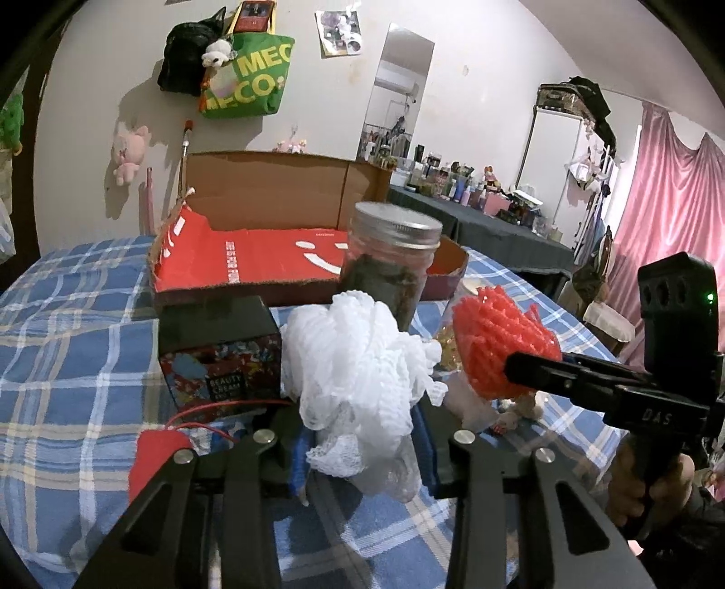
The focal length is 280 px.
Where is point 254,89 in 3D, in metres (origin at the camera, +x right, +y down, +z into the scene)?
(-0.396, -0.820, 0.706)

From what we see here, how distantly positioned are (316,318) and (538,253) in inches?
56.42

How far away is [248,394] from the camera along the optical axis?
153 millimetres

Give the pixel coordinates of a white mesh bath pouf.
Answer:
(357,381)

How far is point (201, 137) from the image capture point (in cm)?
86.1

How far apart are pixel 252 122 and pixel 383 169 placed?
89.3 centimetres

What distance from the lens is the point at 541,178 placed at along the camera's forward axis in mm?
1519

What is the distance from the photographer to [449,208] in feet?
3.436

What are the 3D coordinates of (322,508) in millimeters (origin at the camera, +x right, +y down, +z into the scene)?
(-22, 104, 123)

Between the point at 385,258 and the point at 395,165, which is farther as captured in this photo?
the point at 395,165

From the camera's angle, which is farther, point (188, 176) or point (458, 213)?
point (458, 213)

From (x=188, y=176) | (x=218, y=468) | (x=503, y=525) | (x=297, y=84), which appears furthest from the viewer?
(x=297, y=84)

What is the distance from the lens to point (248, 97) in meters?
0.721

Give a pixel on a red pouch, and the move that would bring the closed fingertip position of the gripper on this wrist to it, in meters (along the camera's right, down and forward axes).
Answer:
[153,458], offset (-0.100, 0.034, -0.039)

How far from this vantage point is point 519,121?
1416 mm

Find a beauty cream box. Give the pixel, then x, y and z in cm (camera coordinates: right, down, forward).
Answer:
[221, 358], at (-7.2, 2.3, 12.8)

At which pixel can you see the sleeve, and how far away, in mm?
[499, 345], 145 mm

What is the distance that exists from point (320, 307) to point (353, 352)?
2.8 centimetres

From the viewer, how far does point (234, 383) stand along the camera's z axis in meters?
0.142

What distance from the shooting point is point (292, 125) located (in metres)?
1.013

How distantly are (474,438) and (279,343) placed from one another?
0.354 feet
